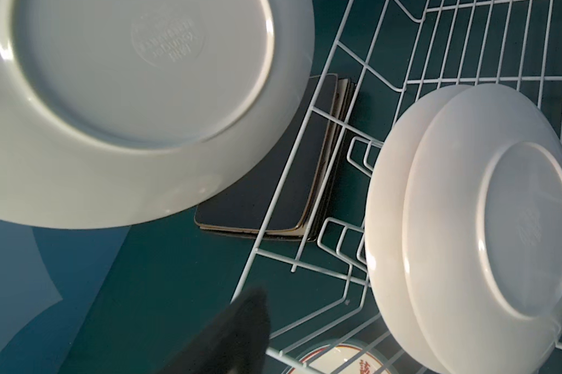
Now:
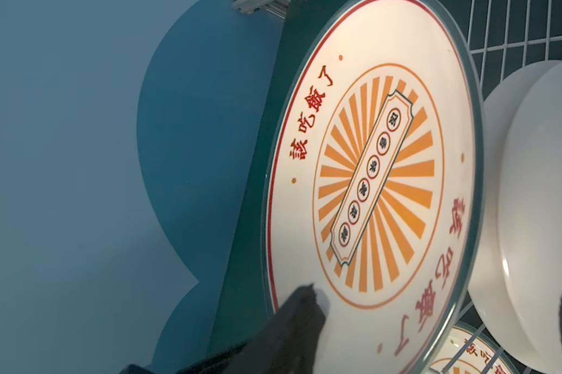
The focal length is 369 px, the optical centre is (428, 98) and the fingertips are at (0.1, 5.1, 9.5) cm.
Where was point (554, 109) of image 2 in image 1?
[464, 123]
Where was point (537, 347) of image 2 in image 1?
[431, 345]
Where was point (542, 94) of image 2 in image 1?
[455, 110]
